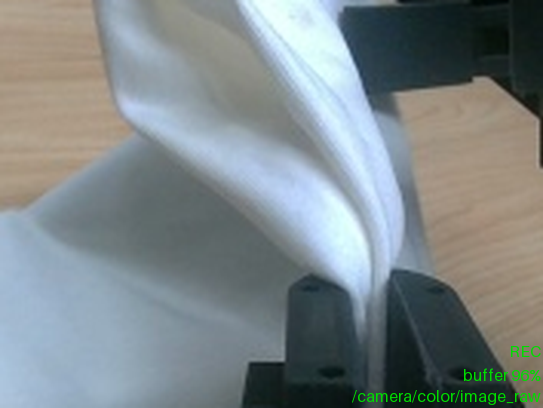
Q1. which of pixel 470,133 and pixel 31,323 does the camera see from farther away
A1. Pixel 470,133.

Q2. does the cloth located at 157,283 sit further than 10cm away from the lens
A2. Yes.

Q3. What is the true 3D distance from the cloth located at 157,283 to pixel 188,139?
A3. 11.5cm.

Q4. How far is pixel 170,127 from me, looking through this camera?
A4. 12.1cm.

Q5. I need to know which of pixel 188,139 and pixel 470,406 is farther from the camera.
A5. Pixel 188,139.

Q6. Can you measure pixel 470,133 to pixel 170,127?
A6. 40.9cm.

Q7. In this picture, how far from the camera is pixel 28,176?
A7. 26.4cm.

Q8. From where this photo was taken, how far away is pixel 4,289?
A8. 20.9cm.

